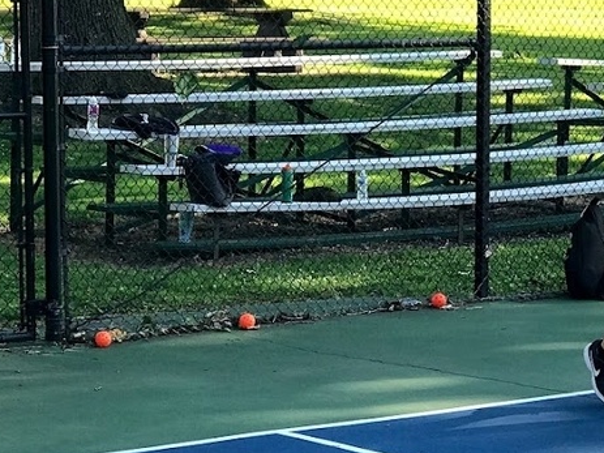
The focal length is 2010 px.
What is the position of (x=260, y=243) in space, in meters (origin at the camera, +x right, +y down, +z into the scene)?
(-0.29, 0.12, 13.88)

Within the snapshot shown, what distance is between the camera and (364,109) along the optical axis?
2187 cm

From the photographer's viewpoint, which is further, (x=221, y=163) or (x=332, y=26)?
(x=332, y=26)

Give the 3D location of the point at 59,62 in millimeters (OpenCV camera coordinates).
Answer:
(-1258, -853, 10594)

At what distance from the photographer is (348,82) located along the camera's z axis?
2364 cm

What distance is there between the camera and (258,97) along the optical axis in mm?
14201

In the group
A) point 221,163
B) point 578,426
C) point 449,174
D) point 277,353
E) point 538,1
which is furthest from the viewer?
point 538,1

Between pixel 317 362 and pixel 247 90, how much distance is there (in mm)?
5076

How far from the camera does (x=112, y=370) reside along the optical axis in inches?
400

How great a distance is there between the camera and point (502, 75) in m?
24.0

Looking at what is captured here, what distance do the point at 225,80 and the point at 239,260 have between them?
9277 millimetres

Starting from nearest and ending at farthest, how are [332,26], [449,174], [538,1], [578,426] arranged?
[578,426] < [449,174] < [538,1] < [332,26]

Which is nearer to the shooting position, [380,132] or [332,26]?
[380,132]

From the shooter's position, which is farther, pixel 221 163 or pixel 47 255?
pixel 221 163

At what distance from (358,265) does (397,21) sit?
1205 centimetres

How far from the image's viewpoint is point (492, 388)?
31.9 ft

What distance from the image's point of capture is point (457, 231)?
1457cm

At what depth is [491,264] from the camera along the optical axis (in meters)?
13.5

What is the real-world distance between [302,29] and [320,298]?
44.0ft

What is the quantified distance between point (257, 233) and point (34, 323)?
4342 millimetres

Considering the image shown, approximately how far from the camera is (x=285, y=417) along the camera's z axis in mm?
9039

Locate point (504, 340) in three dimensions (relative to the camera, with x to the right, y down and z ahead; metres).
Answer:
(1.11, 0.63, 11.05)

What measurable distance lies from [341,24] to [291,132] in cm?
1128
